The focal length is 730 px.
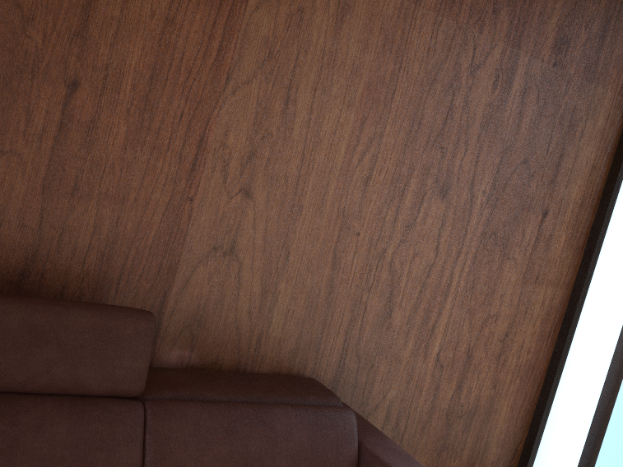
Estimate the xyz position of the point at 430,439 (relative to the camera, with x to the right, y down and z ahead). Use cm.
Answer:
(44, 76, 271)

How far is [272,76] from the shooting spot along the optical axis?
2.03 meters

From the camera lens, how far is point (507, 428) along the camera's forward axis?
9.58 ft

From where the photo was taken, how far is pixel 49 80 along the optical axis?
5.70 feet

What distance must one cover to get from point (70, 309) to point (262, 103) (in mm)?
763

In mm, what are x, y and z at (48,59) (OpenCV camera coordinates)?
(-621, -412, 1724)

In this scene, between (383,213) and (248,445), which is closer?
(248,445)

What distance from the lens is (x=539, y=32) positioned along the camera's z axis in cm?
249

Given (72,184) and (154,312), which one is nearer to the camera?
(72,184)

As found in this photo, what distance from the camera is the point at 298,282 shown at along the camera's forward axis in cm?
224

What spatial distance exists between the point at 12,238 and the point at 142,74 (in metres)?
0.51

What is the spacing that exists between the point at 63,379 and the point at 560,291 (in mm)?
1963

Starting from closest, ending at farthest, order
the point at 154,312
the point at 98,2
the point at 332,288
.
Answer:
the point at 98,2 → the point at 154,312 → the point at 332,288

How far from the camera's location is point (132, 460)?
171cm

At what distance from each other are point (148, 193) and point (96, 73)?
335 mm

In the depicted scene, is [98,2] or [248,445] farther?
[248,445]

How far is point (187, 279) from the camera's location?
2.05 metres

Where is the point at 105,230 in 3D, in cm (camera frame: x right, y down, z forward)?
(-53, -1, 190)

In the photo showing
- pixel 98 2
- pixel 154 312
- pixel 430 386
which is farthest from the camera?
pixel 430 386

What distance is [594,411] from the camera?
109 inches

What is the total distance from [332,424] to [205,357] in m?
0.41

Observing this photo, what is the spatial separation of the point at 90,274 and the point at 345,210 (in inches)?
31.0

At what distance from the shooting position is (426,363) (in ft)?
8.54
